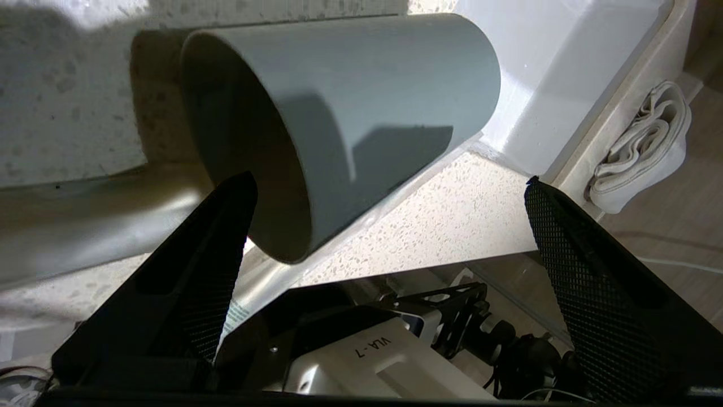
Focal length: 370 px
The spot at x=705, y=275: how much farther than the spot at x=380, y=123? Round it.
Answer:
The spot at x=705, y=275 is 0.59m farther back.
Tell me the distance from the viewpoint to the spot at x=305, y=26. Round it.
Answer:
It's roughly 0.11m from the lens.
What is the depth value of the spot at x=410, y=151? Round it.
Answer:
0.12m or so.
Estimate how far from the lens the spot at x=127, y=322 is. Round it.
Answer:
Close to 0.07m.
